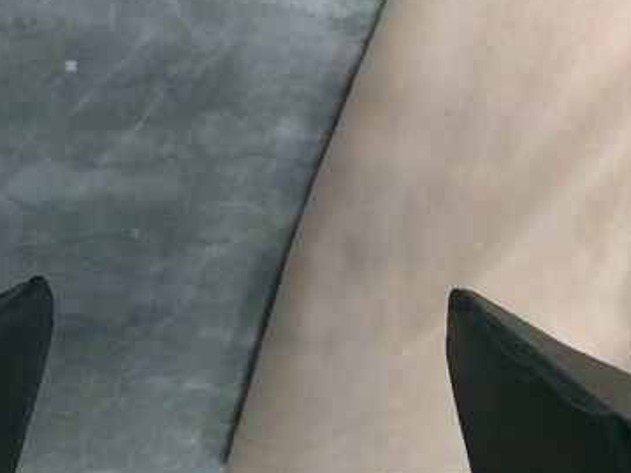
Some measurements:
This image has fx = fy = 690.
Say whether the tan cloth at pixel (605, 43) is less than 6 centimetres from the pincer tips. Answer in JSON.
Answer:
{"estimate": false}
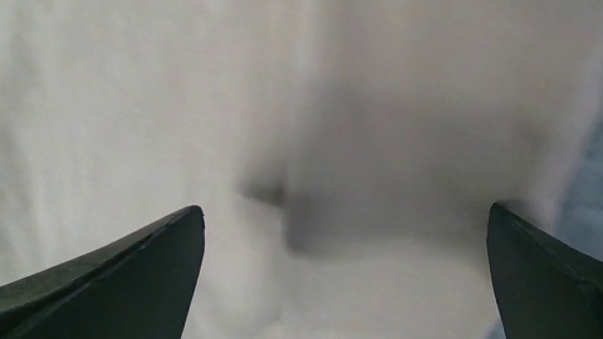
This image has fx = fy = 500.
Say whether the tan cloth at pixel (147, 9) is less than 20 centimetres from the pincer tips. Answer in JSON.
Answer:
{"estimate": true}
